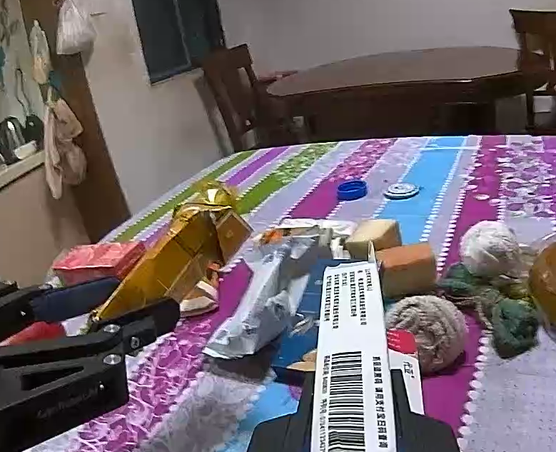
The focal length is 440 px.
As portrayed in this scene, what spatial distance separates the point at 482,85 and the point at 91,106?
140.4 centimetres

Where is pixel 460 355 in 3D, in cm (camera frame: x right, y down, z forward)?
(11.8, 8.4, 26.0)

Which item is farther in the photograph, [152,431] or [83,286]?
[152,431]

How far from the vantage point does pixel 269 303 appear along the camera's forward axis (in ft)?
1.04

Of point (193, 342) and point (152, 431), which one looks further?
point (193, 342)

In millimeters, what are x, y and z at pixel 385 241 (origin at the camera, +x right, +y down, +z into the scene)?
(89, 13, 358)

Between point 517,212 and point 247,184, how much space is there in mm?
419

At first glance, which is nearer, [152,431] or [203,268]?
[203,268]

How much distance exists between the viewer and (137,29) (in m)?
1.80

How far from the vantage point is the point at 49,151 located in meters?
1.57

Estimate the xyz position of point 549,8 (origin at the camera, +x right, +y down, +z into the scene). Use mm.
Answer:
(1329, -1187, 1754)

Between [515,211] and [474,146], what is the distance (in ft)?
0.82

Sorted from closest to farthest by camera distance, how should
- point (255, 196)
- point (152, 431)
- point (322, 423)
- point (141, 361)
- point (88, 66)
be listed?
point (322, 423), point (152, 431), point (141, 361), point (255, 196), point (88, 66)

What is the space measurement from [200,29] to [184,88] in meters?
0.51

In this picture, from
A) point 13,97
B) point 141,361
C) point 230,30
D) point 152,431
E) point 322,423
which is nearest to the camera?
point 322,423

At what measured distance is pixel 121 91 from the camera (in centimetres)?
173.6

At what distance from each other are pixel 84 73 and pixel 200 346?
155.5cm

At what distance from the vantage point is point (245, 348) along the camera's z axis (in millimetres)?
297

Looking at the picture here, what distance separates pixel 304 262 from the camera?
365mm

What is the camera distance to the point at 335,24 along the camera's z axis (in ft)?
7.69

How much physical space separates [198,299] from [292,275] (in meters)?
0.10

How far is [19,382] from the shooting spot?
0.13 metres

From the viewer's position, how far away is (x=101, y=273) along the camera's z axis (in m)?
0.46
